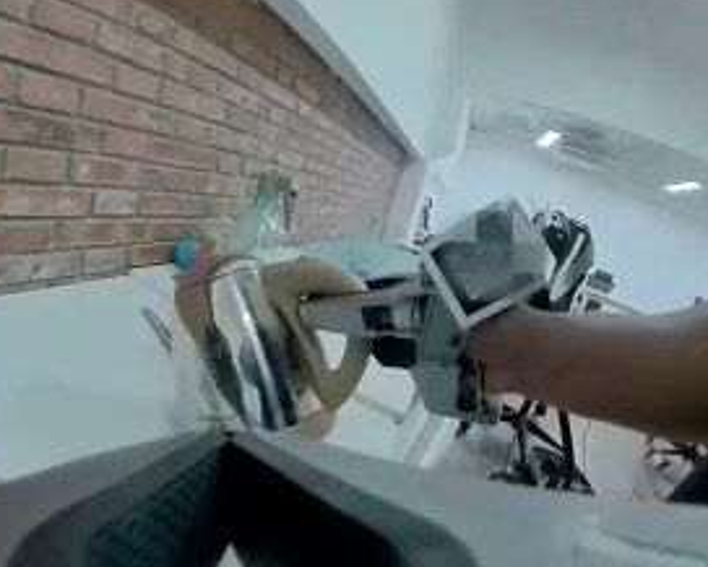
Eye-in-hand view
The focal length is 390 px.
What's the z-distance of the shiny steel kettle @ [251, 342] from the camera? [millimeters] About 337 millimeters
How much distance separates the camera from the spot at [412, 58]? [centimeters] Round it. About 184 centimeters
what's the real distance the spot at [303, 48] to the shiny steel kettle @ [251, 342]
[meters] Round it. About 1.09 meters
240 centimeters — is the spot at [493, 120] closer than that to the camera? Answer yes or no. No
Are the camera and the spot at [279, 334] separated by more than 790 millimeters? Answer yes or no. No
